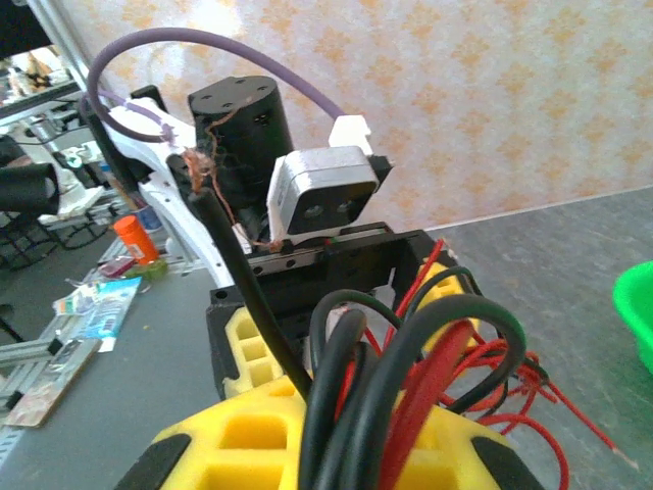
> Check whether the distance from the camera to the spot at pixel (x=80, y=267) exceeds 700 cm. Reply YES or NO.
NO
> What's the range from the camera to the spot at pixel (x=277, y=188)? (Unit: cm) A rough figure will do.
The camera is 20 cm from the spot at pixel (x=277, y=188).
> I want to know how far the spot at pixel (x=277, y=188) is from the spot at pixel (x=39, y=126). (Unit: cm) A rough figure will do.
Around 90 cm.
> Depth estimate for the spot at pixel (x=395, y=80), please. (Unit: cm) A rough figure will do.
It's roughly 67 cm from the lens.
